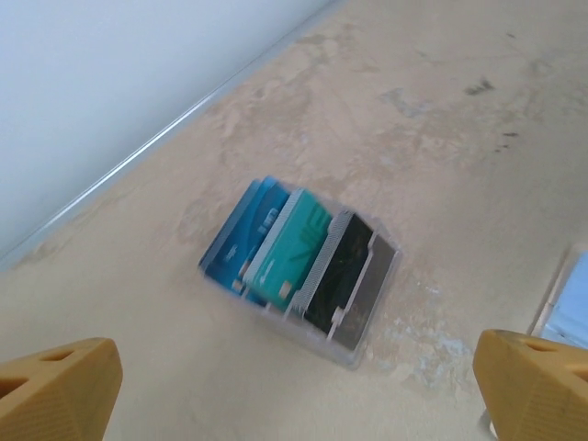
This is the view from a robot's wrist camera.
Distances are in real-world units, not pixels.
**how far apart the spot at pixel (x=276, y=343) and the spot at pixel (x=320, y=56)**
about 15.1 in

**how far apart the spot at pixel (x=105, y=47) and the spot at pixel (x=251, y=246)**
about 14.4 in

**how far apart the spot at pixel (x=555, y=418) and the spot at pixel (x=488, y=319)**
about 8.7 in

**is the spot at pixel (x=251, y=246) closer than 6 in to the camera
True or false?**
false

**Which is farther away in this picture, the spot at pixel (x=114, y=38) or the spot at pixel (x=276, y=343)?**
the spot at pixel (x=114, y=38)

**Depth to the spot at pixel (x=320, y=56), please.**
about 19.3 in

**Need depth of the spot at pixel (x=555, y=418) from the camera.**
about 2.6 in

